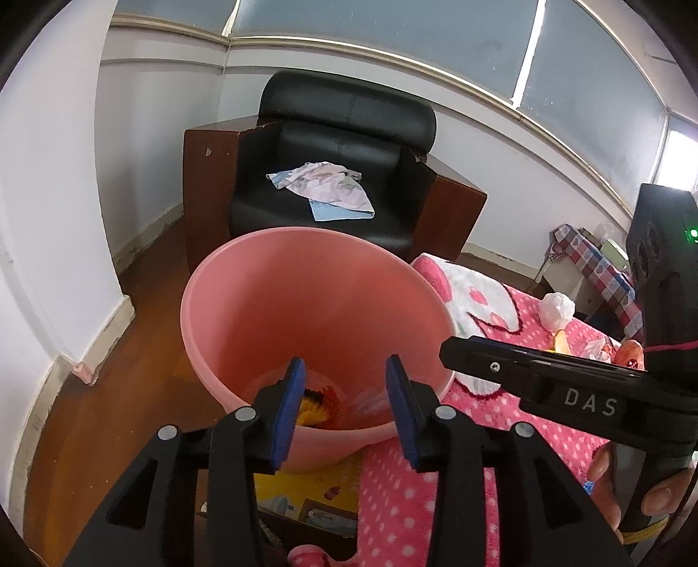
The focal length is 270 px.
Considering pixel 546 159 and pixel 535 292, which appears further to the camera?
pixel 535 292

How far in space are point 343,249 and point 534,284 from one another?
200.3 centimetres

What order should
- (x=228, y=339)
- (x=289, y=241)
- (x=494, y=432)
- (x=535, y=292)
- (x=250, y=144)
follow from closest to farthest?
(x=494, y=432) → (x=228, y=339) → (x=289, y=241) → (x=250, y=144) → (x=535, y=292)

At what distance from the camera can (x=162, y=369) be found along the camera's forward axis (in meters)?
0.60

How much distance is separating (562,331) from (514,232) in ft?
5.08

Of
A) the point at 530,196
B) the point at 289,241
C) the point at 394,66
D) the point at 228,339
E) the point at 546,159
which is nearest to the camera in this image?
the point at 228,339

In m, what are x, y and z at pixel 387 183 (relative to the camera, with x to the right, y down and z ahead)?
(0.175, -0.493, 1.105)

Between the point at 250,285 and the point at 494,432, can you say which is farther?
the point at 250,285

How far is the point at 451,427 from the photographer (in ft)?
0.23

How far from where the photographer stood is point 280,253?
0.912 feet

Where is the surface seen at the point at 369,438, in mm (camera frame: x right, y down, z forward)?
(12, 79, 134)

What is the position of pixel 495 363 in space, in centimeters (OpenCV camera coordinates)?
(6.9, 3.1, 10.9)

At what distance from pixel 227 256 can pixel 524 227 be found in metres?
1.87

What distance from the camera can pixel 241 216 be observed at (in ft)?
2.30

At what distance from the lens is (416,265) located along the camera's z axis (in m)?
0.36

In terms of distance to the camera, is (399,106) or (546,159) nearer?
(399,106)

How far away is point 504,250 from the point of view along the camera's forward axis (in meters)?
1.63

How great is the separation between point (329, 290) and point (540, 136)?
1.64 meters

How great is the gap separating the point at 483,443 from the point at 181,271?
1.08m

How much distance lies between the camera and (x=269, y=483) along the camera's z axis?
0.28m

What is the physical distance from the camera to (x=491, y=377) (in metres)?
0.11

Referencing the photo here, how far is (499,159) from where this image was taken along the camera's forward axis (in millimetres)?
1233

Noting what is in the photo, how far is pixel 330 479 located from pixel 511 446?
1.038 feet
